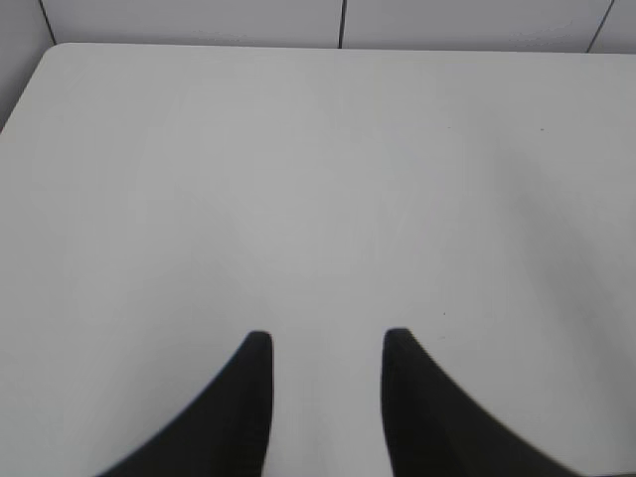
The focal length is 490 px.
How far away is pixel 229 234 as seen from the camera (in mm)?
456

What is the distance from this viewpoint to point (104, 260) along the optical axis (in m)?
0.431

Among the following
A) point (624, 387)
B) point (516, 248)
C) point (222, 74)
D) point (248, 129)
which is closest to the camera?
point (624, 387)

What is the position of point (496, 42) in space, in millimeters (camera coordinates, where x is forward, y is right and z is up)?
(708, 256, 259)

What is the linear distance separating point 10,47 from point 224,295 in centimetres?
43.7

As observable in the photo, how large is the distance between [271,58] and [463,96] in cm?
26.1

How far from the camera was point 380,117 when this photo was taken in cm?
58.8

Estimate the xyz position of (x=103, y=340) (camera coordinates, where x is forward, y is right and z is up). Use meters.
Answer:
(0.380, -0.165, -0.091)

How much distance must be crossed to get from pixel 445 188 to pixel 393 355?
0.425 m

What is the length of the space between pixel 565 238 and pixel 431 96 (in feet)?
0.820

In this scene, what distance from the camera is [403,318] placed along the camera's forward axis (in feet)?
1.316

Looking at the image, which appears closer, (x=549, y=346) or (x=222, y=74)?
(x=549, y=346)

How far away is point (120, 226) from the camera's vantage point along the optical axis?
0.459m

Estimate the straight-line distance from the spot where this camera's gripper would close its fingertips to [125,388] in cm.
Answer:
28.7

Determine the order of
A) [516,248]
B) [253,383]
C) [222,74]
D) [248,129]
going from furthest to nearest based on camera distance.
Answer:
[222,74], [248,129], [516,248], [253,383]

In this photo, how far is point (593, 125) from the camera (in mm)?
588

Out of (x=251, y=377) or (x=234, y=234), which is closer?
(x=251, y=377)

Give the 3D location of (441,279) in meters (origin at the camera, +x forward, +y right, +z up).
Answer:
(0.428, 0.108, -0.050)

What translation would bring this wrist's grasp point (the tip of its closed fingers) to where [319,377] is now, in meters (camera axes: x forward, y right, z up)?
(0.245, -0.002, -0.080)

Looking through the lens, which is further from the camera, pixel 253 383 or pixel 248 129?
pixel 248 129

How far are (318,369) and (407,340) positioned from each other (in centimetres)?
27.5

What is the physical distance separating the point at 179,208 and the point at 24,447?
230mm

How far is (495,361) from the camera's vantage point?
0.379m

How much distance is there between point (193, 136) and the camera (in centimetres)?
55.2

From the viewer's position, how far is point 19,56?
2.002 feet

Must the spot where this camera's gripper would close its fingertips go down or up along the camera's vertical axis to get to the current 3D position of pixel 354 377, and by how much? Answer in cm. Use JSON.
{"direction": "down", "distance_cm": 8.0}

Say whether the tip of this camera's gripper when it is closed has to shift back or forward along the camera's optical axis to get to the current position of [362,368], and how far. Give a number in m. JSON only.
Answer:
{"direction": "forward", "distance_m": 0.251}
